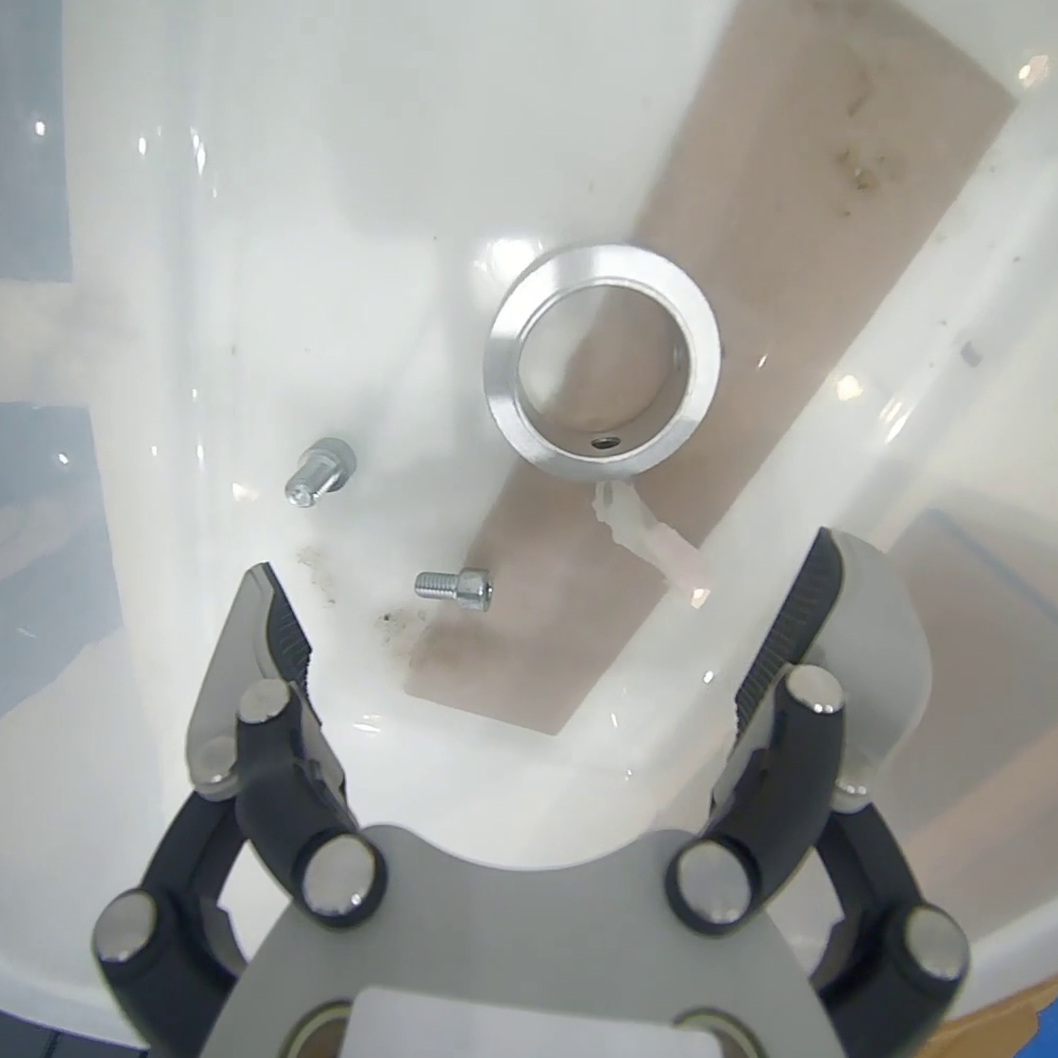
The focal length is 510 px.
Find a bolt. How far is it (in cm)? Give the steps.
Position in the image: (455, 585)
Edges: (415, 590), (492, 590)
Apparent size = 492 - 415 = 77 px
Actual size ≈ 2.4 cm
Depth = focal length × actual size / apparent size = 510 × 2.4 / 77 = 15.9 cm
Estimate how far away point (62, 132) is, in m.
0.089
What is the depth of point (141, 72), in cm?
8.4
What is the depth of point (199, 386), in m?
0.119
